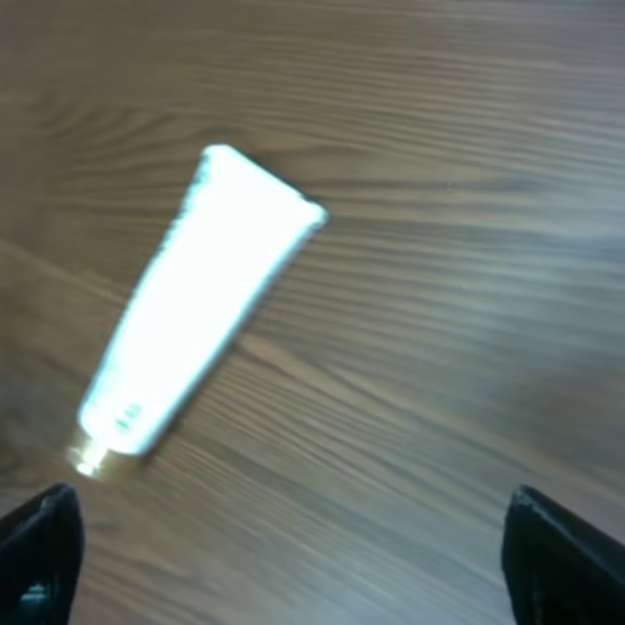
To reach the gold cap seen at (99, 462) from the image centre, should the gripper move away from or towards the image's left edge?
Towards
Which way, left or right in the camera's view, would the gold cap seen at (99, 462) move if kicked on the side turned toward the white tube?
Left
